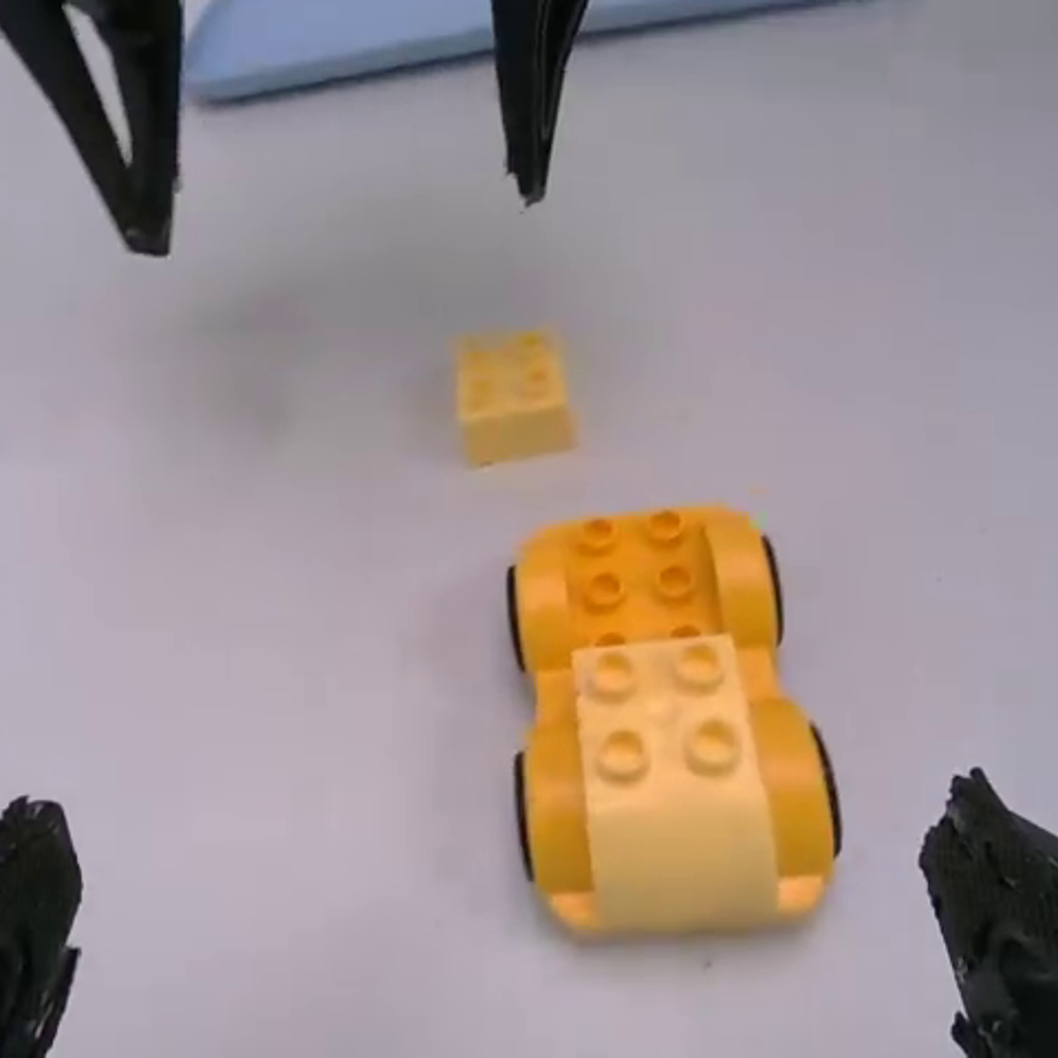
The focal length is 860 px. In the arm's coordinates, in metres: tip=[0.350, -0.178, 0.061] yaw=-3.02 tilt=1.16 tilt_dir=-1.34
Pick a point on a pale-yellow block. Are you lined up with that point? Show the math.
Pale-yellow block: at (677, 805)
Spot straight below the gripper: (612, 1015)
Gap right in the picture: about 0.019 m
Gap up in the picture: about 0.026 m
Picture right, in the arm's axes = (cos(yaw), sin(yaw)) = (cos(-3.02), sin(-3.02)) = (-0.993, -0.121)
Picture up, in the arm's axes = (-sin(yaw), cos(yaw)) = (0.121, -0.993)
Move = gap right * picture right + gap up * picture up = 0.019 * (-0.993, -0.121) + 0.026 * (0.121, -0.993) = (-0.016, -0.028) m
Target = tip + move = (0.350, -0.178) + (-0.016, -0.028) = (0.334, -0.206) m
Length of the move = sqrt((-0.016)^2 + (-0.028)^2) = 0.032 m
Lined up (within 0.02 m)? 0.032 >= 0.02, so no
